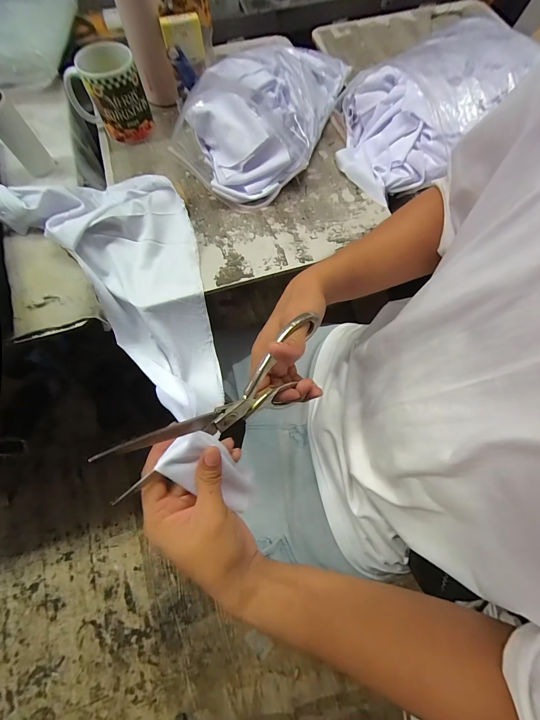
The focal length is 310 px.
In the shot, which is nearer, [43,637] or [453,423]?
[453,423]

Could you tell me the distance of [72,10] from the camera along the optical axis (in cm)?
65.5

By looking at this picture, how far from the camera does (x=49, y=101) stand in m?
0.550

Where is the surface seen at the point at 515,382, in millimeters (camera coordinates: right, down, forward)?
(169, 16, 212)

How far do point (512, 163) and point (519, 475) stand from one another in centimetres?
22.4

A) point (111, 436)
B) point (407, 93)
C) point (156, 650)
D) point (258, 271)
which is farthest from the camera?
point (111, 436)

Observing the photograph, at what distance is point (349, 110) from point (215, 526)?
0.650 meters

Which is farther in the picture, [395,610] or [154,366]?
[154,366]

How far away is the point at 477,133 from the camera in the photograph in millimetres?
260

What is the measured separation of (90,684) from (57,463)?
0.648 m

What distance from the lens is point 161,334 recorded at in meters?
0.436

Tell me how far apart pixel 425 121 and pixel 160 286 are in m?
0.464

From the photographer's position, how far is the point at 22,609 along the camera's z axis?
944 mm

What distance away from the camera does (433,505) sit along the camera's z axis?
0.310 metres

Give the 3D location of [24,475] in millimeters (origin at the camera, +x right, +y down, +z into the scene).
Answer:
(-859, 404, 1076)

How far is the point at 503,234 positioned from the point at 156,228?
1.331 feet

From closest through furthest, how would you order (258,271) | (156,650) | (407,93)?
1. (258,271)
2. (407,93)
3. (156,650)

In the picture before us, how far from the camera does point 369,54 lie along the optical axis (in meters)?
0.643

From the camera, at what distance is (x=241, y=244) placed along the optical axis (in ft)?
1.486

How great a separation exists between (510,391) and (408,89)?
0.523 meters

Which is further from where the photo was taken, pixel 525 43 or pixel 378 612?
pixel 525 43

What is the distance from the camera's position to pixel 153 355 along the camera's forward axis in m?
0.466

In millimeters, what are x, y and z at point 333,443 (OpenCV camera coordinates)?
(87, 114, 422)
